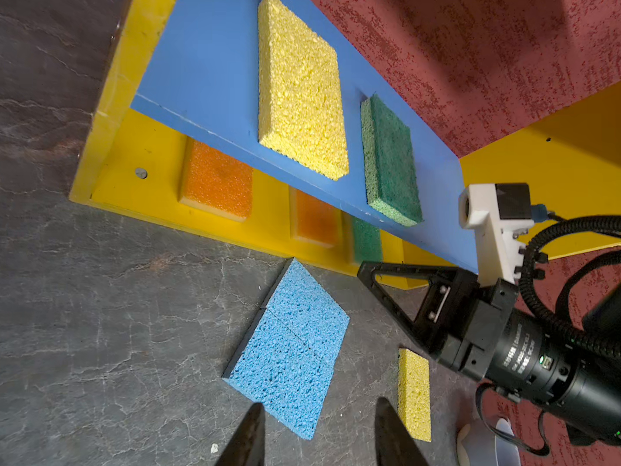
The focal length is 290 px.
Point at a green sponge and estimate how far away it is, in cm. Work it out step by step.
Location: (385, 134)
Opposite edges: (378, 96), (397, 222)
Span in the image = sqrt((397 - 378)^2 + (222 - 96)^2) = 127 px
Actual span ≈ 12.4 cm
Distance from the camera = focal length * actual span / span in the image = 290 * 12.4 / 127 = 28.3 cm
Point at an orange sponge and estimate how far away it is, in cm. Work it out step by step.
Location: (217, 177)
Opposite edges: (184, 170), (251, 192)
Span in the image = sqrt((251 - 184)^2 + (192 - 170)^2) = 71 px
Actual span ≈ 6.9 cm
Distance from the camera = focal length * actual span / span in the image = 290 * 6.9 / 71 = 28.2 cm
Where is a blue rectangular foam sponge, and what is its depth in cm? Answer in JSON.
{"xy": [278, 370], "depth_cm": 31.3}
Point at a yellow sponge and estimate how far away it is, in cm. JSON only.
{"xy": [301, 109], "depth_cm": 21.3}
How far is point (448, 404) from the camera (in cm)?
57.3
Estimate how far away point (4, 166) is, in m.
0.21
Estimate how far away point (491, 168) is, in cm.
49.0
